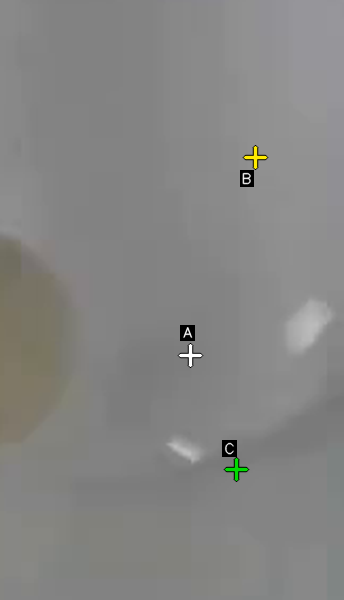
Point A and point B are 9.7 cm apart.
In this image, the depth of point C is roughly 36.9 cm.
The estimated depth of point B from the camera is 31.9 cm.
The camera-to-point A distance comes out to 33.9 cm.
